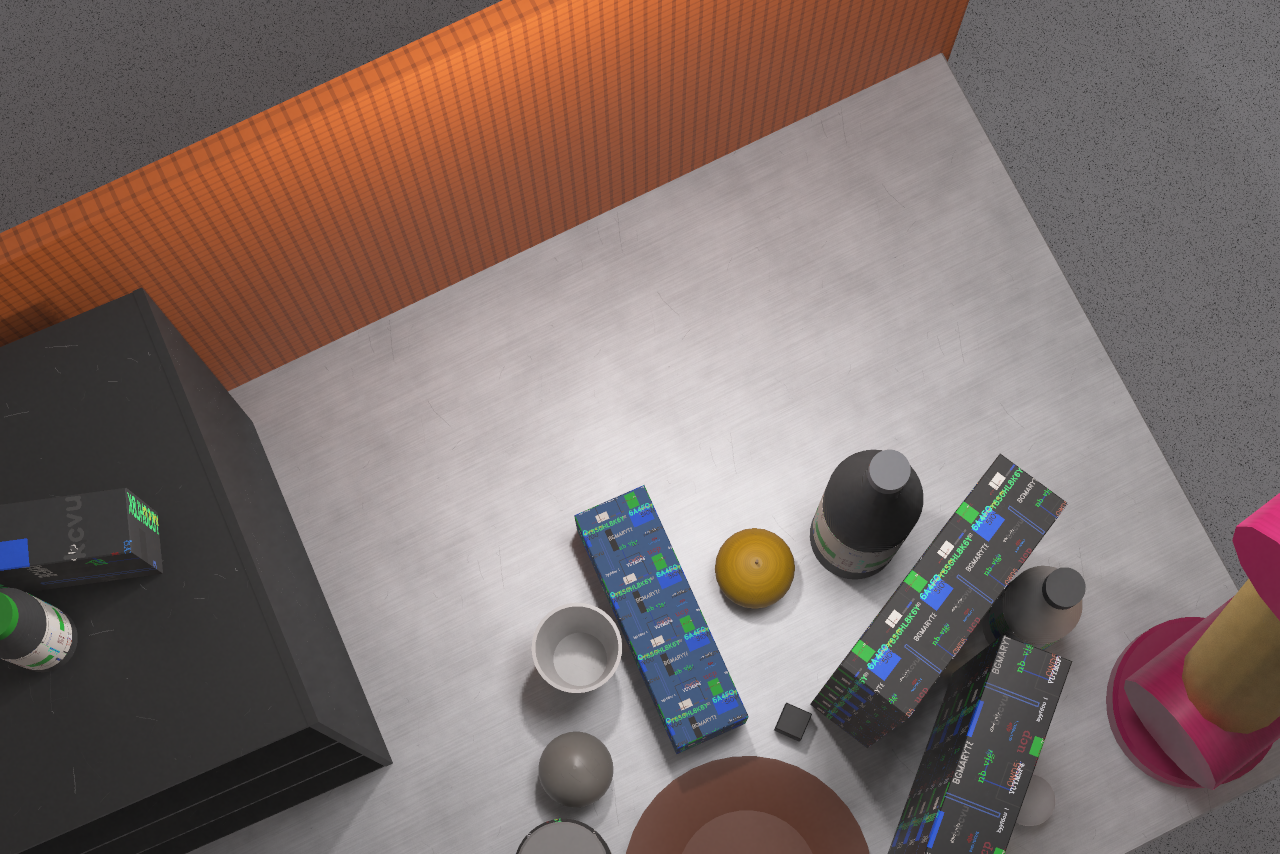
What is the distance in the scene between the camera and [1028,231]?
2010 mm

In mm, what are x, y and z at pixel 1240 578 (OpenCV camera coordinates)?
(695, 175, 2639)

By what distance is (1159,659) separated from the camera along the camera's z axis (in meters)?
1.791

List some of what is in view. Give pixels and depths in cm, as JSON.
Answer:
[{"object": "bottle", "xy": [866, 513], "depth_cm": 173.2}, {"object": "cup", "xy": [576, 647], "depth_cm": 193.3}]

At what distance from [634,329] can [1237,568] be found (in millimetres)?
984

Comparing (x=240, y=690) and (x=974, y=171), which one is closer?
(x=240, y=690)

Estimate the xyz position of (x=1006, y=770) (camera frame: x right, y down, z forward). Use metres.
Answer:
(0.263, 0.246, 1.635)

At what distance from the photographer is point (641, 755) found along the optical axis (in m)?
1.918

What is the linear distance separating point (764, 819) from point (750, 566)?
0.698 ft

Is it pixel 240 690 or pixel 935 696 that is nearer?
pixel 240 690

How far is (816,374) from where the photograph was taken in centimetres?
198.5

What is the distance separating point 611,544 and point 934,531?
287 millimetres

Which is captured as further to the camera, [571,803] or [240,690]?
[571,803]

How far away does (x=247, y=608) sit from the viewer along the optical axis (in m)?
1.503

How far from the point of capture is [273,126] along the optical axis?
1.509 metres

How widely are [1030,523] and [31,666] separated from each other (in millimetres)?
697

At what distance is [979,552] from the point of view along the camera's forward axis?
163.2 cm

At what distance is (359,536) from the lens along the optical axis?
6.421 feet
